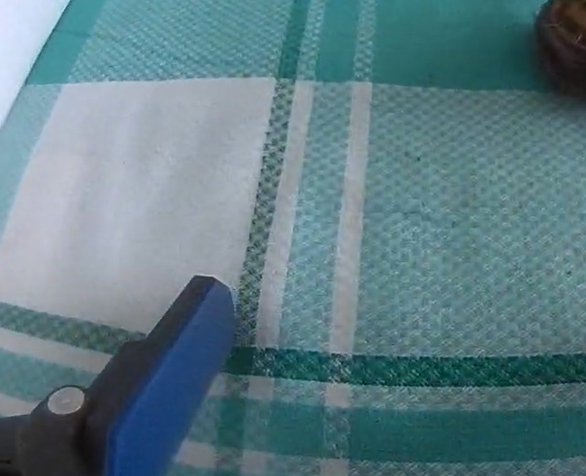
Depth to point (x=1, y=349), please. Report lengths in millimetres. 132 millimetres
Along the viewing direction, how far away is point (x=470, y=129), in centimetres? 13.8 centimetres
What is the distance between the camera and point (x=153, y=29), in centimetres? 17.8 centimetres
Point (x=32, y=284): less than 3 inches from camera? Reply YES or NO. NO
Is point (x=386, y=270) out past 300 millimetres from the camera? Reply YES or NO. NO
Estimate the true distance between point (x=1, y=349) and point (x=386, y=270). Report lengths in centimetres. 10.2 centimetres
